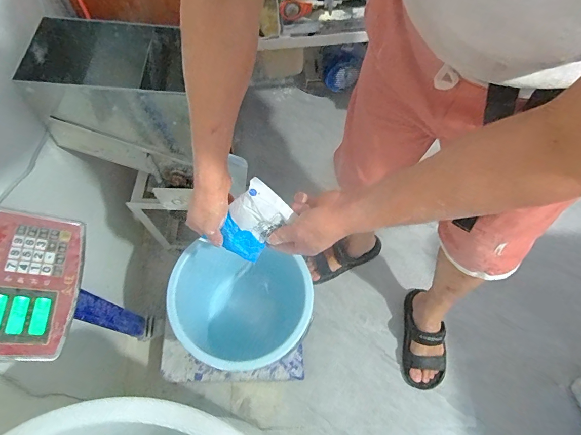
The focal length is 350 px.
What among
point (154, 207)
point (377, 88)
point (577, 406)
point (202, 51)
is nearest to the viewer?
point (202, 51)

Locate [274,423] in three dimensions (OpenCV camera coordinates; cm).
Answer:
(-5.0, 58.4, 98.7)

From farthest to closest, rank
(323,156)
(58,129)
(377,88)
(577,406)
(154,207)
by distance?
(323,156) → (577,406) → (154,207) → (58,129) → (377,88)

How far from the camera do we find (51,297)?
1.769ft

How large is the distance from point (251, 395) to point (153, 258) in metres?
0.56

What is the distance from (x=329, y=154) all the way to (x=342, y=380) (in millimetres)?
808

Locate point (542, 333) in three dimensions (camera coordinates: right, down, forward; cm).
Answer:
(74.7, 34.7, 113.1)

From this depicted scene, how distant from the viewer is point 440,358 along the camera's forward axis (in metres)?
1.03

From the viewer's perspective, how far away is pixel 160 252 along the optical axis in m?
1.19

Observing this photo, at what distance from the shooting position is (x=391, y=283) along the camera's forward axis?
1.24 meters

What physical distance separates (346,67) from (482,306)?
94.5 centimetres

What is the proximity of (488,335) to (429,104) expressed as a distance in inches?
34.54

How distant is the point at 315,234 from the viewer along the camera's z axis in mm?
484

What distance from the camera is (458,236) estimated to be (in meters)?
0.71

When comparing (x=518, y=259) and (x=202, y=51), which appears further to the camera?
(x=518, y=259)

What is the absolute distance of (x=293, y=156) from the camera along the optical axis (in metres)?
1.39

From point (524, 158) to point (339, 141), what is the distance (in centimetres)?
112.5

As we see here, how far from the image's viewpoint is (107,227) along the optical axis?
97.4cm

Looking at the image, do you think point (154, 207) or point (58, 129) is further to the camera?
point (154, 207)

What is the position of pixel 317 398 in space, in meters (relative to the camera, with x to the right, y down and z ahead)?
(0.073, 0.528, 1.027)

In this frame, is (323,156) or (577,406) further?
(323,156)

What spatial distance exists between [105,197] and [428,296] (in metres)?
0.96

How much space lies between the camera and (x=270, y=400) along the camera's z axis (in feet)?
3.37
